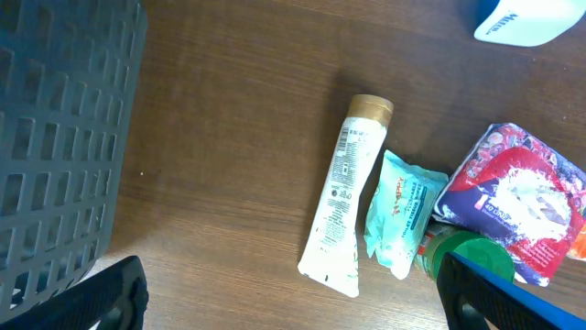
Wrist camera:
The side of the gripper that the white barcode scanner is on is the right.
Looking down the gripper's axis, the fingertips are behind the white barcode scanner by 286 millimetres.
